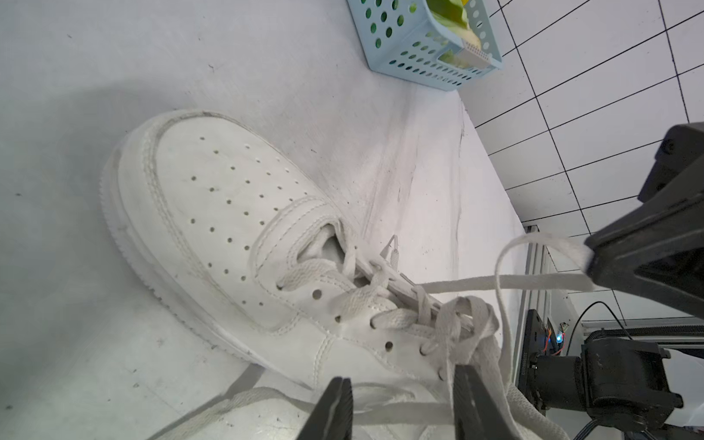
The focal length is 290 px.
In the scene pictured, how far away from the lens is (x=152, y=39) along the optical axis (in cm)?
17.3

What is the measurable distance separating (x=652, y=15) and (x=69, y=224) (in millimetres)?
599

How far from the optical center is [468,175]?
0.41 meters

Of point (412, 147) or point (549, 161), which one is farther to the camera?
point (549, 161)

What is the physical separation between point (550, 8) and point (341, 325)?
509 mm

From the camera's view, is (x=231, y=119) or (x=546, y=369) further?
(x=546, y=369)

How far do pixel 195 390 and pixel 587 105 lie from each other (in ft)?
1.89

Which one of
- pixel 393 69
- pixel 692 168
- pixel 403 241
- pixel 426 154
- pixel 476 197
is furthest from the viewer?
pixel 476 197

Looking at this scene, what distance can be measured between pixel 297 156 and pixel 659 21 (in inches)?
19.45

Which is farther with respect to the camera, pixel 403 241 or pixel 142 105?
pixel 403 241

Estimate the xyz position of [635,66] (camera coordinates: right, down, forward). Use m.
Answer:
(0.401, -0.204, 0.364)

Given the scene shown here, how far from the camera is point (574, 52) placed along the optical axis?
0.39m

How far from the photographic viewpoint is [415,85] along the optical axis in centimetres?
35.9

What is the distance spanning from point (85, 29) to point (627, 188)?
0.66m

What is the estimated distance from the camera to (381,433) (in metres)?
0.14

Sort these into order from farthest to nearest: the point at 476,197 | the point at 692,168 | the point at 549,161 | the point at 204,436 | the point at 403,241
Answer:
the point at 549,161 > the point at 476,197 > the point at 403,241 > the point at 204,436 > the point at 692,168

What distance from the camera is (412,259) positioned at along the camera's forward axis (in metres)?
0.28

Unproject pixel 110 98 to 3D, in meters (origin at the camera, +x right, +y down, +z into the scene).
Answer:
(-0.114, -0.054, 0.155)

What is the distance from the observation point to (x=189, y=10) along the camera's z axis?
191 millimetres

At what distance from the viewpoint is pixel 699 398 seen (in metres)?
0.25

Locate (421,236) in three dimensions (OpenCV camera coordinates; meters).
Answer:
(0.075, 0.016, 0.298)

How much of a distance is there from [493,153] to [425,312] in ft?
1.66

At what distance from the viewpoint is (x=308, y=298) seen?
4.83 inches
